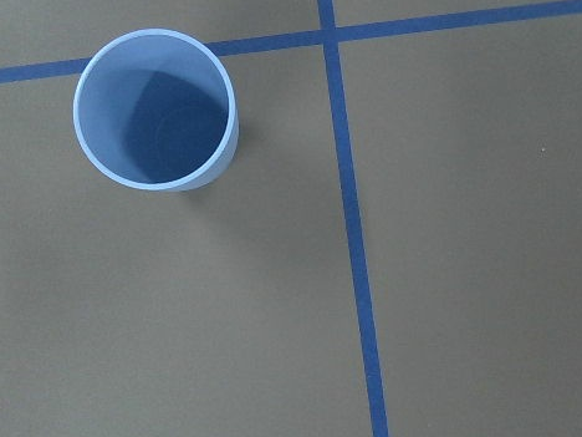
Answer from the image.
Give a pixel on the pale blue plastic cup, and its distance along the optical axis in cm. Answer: (154, 111), 36.6 centimeters
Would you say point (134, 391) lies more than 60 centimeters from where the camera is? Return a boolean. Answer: False
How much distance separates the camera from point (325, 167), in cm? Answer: Around 38.8 centimeters
